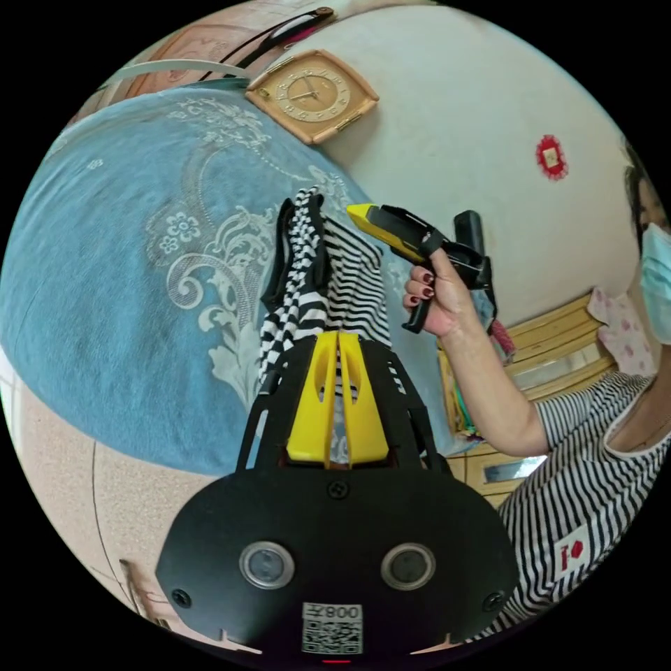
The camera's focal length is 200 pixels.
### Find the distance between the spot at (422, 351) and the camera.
I'd estimate 25.2 in.

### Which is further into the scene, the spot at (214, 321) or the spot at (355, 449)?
Farther: the spot at (214, 321)

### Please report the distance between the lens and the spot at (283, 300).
8.3 in.

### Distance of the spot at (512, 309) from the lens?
I'd say 54.8 in.

